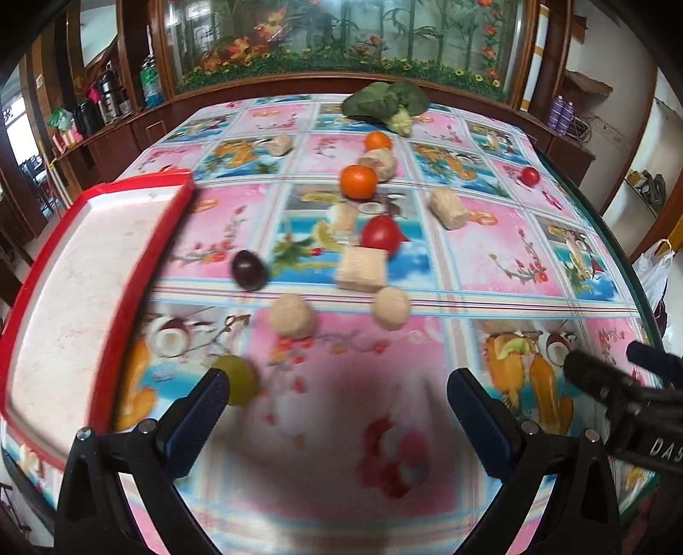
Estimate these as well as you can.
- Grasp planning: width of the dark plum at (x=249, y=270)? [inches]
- 1.1 in
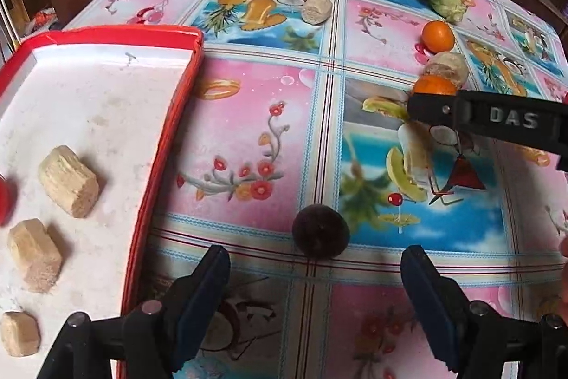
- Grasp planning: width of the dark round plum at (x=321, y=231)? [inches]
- 1.1 in
